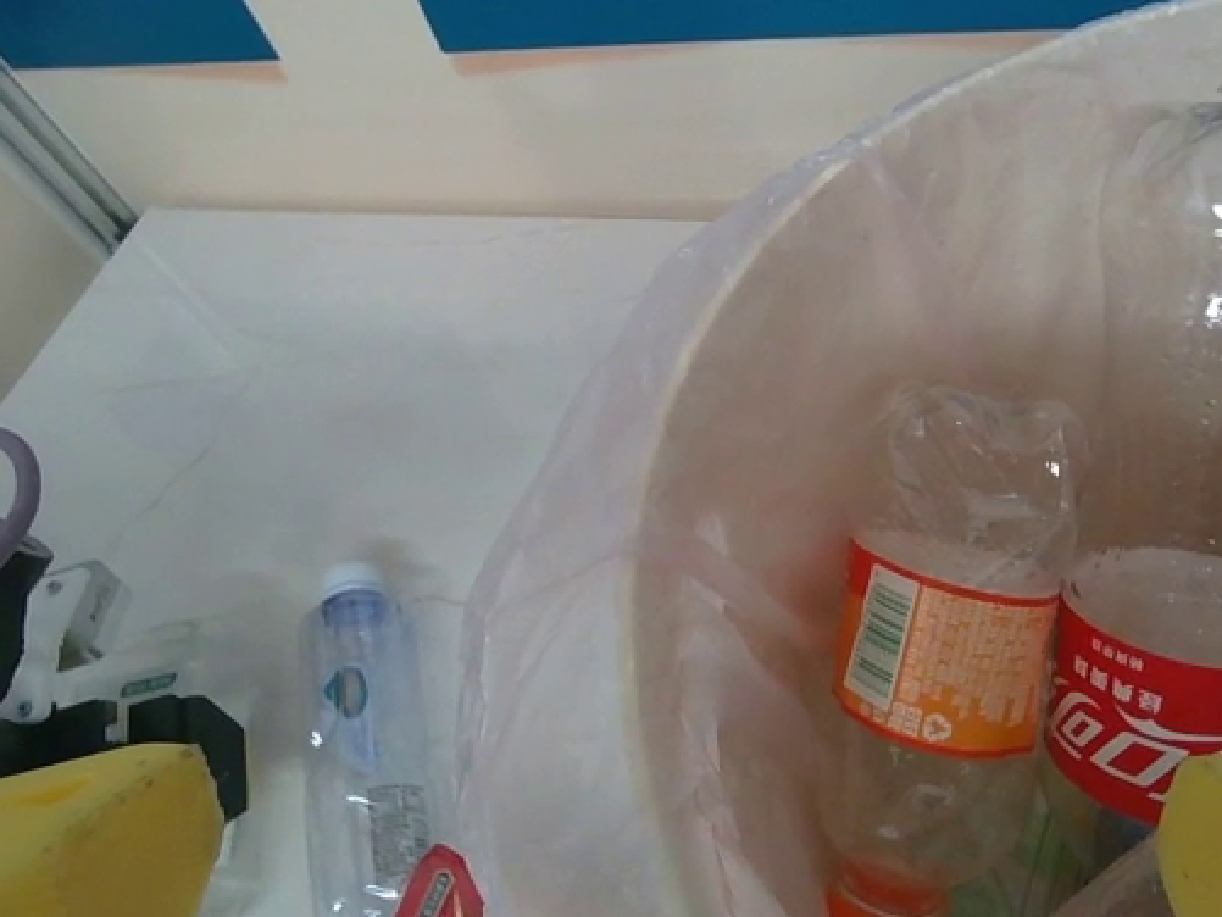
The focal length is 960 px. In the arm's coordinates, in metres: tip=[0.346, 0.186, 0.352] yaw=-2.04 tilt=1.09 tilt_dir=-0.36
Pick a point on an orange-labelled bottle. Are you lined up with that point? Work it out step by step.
Orange-labelled bottle: pixel (947, 649)
Spot straight below the gripper: (764, 901)
Error right in the picture: about 0.036 m
Error up in the picture: about 0.065 m
Picture right, in the arm's axes = (cos(yaw), sin(yaw)) = (cos(-2.04), sin(-2.04)) = (-0.452, -0.892)
Picture up, in the arm's axes = (-sin(yaw), cos(yaw)) = (0.892, -0.452)
Move = error right * picture right + error up * picture up = 0.036 * (-0.452, -0.892) + 0.065 * (0.892, -0.452) = (0.042, -0.061) m
Target = tip + move = (0.346, 0.186) + (0.042, -0.061) = (0.388, 0.125) m
Distance to move = sqrt(0.042^2 + (-0.061)^2) = 0.074 m
Lined up (within 0.02 m)? 0.074 >= 0.02, so no
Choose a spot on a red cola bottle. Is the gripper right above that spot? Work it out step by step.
Red cola bottle: pixel (1191, 710)
Spot straight below the gripper: (764, 901)
Error right in the picture: about 0.088 m
Error up in the picture: about 0.049 m
Picture right, in the arm's axes = (cos(yaw), sin(yaw)) = (cos(-2.04), sin(-2.04)) = (-0.452, -0.892)
Picture up, in the arm's axes = (-sin(yaw), cos(yaw)) = (0.892, -0.452)
Move = error right * picture right + error up * picture up = 0.088 * (-0.452, -0.892) + 0.049 * (0.892, -0.452) = (0.004, -0.101) m
Target = tip + move = (0.346, 0.186) + (0.004, -0.101) = (0.350, 0.085) m
Distance to move = sqrt(0.004^2 + (-0.101)^2) = 0.101 m
Lined up (within 0.02 m)? 0.101 >= 0.02, so no
